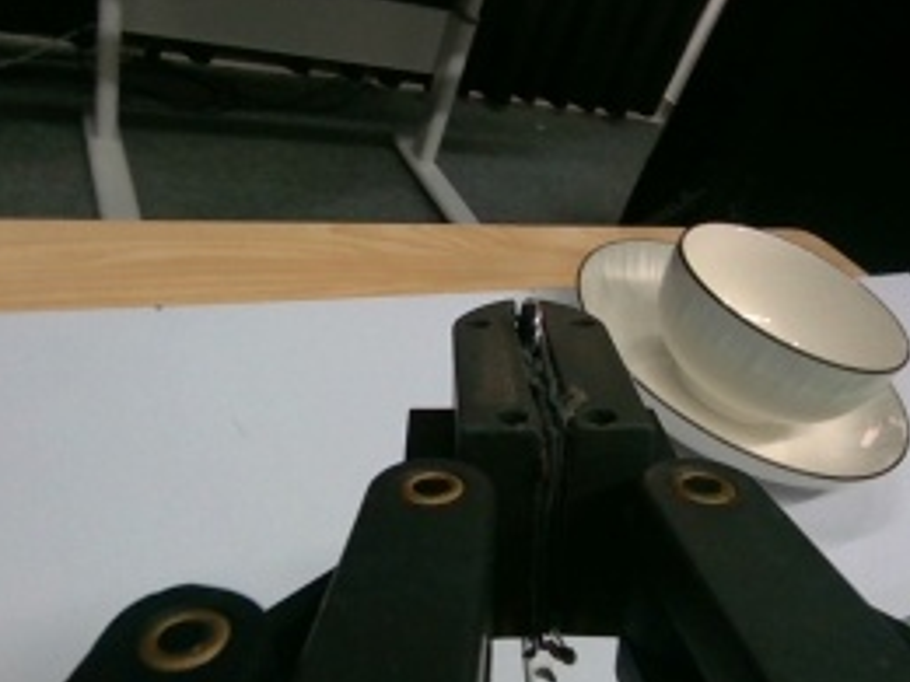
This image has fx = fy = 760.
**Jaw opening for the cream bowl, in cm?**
10.4

